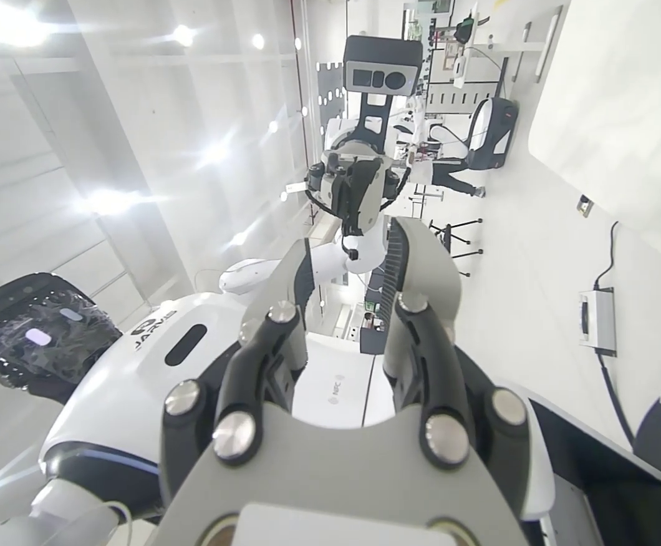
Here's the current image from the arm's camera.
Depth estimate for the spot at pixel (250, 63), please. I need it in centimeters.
507.4 cm.

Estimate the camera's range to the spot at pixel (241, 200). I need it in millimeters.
5700 mm.

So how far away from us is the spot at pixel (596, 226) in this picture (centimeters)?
138.7 cm.

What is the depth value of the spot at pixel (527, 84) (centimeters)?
231.5 cm.

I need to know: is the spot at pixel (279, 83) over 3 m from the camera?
Yes.

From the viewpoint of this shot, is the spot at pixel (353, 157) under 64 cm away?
Yes.

